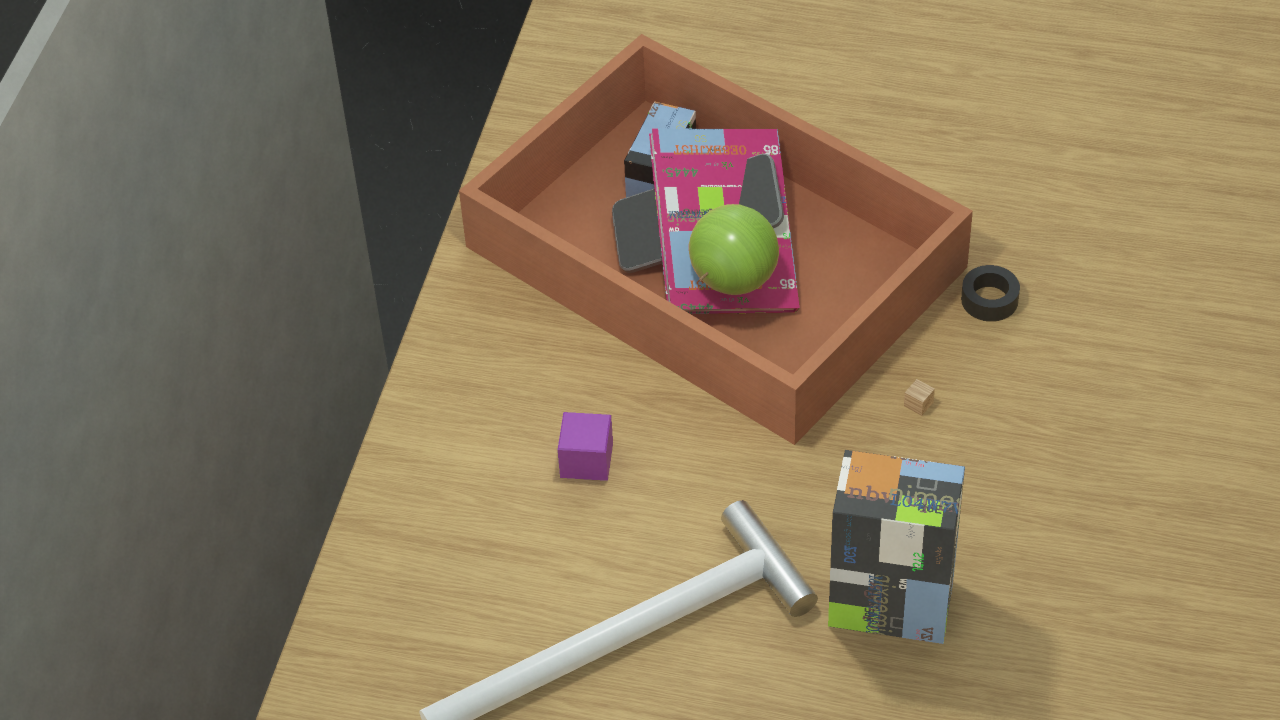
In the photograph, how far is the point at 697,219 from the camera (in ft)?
7.461

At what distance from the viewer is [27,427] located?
226.7 centimetres

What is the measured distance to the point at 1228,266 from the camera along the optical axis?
2.303 meters

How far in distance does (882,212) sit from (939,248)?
0.345 ft

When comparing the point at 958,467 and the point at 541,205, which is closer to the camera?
the point at 958,467

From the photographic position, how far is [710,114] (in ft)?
7.894

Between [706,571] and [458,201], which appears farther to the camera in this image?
[458,201]

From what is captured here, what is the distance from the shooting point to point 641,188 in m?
2.362

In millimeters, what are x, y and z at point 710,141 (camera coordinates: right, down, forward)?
(64, -198, 2302)

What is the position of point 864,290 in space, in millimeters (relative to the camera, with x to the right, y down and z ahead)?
(203, -63, 2295)

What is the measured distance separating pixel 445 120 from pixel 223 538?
1.114 meters

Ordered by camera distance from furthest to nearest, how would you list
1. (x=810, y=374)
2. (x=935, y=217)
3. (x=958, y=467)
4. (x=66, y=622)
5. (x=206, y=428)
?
(x=206, y=428) > (x=66, y=622) > (x=935, y=217) > (x=810, y=374) > (x=958, y=467)

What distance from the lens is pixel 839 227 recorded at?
2346 mm

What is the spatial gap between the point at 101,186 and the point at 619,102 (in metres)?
0.491

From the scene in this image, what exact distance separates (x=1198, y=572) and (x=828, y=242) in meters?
0.471

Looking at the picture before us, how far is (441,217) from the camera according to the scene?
12.021 feet

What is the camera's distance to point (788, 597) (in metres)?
2.059

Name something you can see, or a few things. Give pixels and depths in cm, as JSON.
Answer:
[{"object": "block", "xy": [919, 397], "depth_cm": 219.3}]
